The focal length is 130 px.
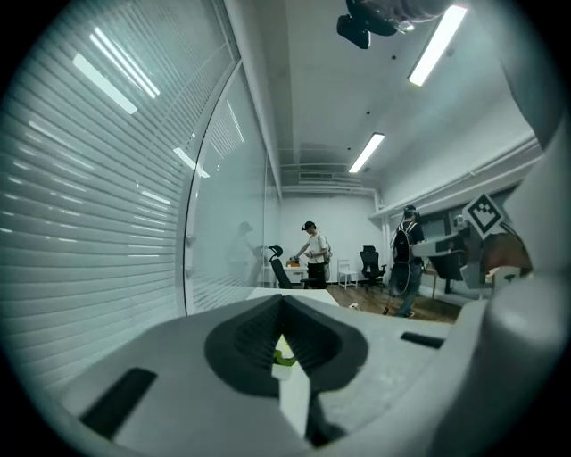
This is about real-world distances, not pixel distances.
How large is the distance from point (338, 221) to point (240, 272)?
3.35 metres

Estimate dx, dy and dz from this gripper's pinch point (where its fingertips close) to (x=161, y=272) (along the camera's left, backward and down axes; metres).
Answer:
(0.338, -0.167, 0.066)

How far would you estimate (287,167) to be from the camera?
339.9cm

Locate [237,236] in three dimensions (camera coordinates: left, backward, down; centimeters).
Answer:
(27.8, -78.1, 5.2)

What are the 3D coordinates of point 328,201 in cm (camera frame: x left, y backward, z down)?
(-126.8, -370.6, -77.2)

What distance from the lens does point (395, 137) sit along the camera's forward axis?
1.92 m

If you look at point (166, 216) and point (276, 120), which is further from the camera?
point (276, 120)

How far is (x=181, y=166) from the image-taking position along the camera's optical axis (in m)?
0.34

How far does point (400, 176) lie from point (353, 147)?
1347 millimetres

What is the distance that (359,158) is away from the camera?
216.3 centimetres

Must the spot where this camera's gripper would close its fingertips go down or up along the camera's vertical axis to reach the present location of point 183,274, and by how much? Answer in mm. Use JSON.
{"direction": "down", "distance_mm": 82}

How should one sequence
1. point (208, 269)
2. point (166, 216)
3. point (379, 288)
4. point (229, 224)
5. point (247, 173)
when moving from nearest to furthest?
1. point (166, 216)
2. point (208, 269)
3. point (229, 224)
4. point (247, 173)
5. point (379, 288)

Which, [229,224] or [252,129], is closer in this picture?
[229,224]

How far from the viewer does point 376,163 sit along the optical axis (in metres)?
2.82

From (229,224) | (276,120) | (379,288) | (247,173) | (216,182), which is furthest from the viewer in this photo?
(379,288)

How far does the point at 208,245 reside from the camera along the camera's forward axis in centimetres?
48.7

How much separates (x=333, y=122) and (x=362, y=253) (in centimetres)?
289.5

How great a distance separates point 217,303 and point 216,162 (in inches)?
24.12

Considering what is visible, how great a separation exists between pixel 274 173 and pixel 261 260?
1.47 m

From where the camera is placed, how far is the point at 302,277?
106.70 inches

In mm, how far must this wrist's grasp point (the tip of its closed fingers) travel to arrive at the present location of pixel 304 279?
1863

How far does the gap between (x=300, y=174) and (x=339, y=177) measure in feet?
3.82

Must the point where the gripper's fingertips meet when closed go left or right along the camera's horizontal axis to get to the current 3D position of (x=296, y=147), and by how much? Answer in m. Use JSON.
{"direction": "right", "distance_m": 0.253}

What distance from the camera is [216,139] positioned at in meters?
0.50

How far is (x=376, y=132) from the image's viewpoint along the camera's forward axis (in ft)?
4.99

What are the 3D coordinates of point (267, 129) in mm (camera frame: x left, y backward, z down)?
(215, -1471, -1239)
